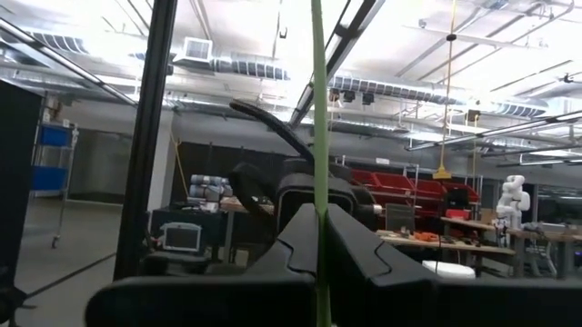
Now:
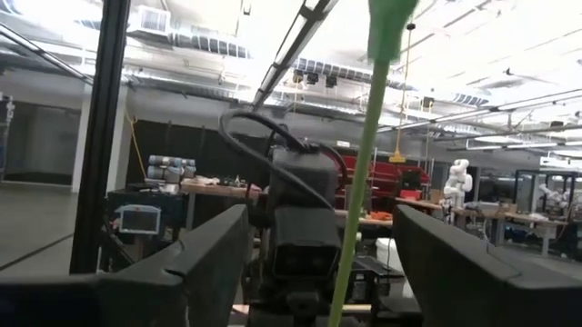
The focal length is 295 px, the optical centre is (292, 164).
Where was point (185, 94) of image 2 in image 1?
[226, 116]
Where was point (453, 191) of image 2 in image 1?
[507, 210]
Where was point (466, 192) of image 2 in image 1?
[523, 211]
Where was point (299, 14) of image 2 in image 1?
[334, 32]
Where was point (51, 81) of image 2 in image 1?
[108, 109]
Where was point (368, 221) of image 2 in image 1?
[412, 242]
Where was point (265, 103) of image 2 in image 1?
[301, 122]
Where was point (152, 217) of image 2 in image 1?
[193, 235]
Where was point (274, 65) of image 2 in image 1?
[310, 85]
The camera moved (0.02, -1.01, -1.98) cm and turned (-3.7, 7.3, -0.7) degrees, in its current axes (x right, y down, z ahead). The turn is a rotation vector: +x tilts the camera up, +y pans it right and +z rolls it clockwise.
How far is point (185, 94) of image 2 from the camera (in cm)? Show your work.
Same point in image 1: (226, 116)
Lens distortion: small
With the camera's turn undone = (226, 116) rotated by (3.7, -7.3, 0.7) degrees = (185, 93)
Shift in y = 93 − 94 = -1 px, too small to triangulate
Depth ≈ 489.7 cm
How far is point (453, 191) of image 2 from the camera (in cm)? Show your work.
Same point in image 1: (507, 210)
Lens distortion: small
With the camera's turn undone = (507, 210) rotated by (3.7, -7.3, 0.7) degrees = (452, 190)
Shift in x = 452 − 453 = -1 px, too small to triangulate
Depth ≈ 340.4 cm
